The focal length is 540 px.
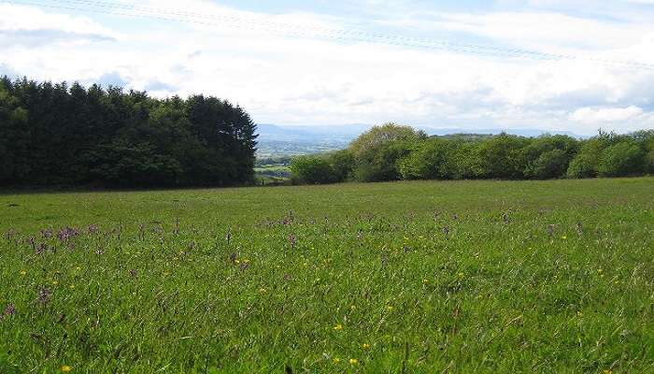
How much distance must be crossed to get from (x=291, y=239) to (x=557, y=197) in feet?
107

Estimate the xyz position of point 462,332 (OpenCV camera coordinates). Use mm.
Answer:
(1443, 1542, 5766)

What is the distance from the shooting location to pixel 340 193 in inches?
2099

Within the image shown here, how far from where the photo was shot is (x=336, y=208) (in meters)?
31.5

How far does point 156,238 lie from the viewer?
1248 cm

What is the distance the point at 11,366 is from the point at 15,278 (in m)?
3.63

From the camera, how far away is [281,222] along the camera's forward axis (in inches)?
651

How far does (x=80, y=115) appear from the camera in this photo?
6781cm

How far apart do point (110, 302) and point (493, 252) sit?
660 cm

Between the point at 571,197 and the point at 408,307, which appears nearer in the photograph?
the point at 408,307

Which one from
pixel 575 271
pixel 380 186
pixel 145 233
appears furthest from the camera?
pixel 380 186

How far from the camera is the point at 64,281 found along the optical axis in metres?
7.23

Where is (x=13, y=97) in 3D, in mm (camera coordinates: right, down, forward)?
(-34741, -9889, 60219)

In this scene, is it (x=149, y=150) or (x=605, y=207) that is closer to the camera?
(x=605, y=207)

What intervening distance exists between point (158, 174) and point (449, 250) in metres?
65.3

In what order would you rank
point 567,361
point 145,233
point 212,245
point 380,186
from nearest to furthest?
point 567,361 → point 212,245 → point 145,233 → point 380,186

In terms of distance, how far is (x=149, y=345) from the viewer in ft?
16.2

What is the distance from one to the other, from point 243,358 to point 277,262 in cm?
458

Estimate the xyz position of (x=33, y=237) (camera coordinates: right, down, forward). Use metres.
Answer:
(-6.38, 1.10, 11.79)

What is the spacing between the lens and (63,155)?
66.1 m

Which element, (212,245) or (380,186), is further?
(380,186)

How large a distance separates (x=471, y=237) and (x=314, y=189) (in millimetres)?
50992

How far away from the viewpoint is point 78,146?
67.3 meters
